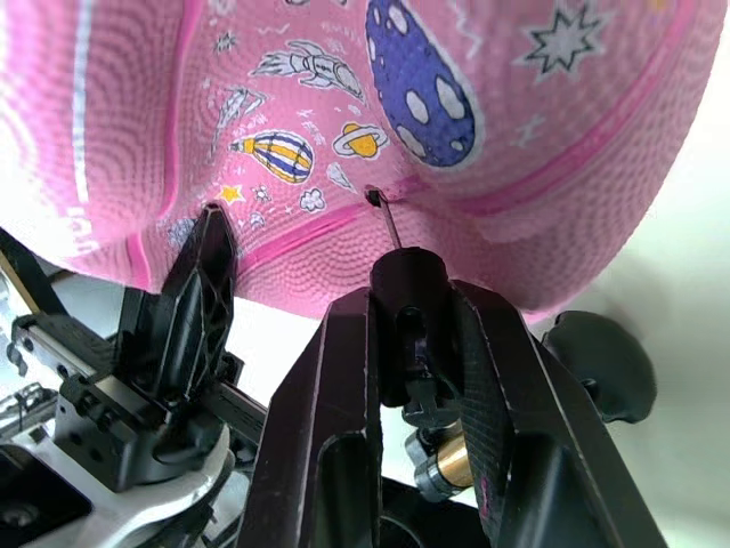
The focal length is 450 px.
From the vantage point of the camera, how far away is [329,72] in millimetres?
96

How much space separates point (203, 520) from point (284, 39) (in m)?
0.19

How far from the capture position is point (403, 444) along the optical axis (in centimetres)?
34.0

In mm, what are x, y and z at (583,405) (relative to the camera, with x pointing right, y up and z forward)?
(30, -19, 62)

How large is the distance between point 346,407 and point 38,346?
0.18m

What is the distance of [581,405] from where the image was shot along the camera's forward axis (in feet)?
0.20

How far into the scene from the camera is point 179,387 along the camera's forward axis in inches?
6.51

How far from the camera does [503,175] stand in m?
0.06

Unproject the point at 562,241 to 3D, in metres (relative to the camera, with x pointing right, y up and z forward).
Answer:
(0.033, 0.005, 0.074)

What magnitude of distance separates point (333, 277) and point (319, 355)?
81 mm

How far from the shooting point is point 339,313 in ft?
0.27

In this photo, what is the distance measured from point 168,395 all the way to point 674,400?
206mm

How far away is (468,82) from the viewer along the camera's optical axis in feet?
0.18

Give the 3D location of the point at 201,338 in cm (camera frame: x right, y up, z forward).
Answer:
(-5.9, -2.4, 16.0)

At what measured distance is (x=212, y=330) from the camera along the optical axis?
6.48 inches

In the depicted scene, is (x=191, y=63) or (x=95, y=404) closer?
(x=191, y=63)

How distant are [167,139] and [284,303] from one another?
0.10 meters

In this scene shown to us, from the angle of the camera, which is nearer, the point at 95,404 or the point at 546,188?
the point at 546,188

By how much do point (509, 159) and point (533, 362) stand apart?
30 millimetres

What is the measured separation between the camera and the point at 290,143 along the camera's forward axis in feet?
0.42
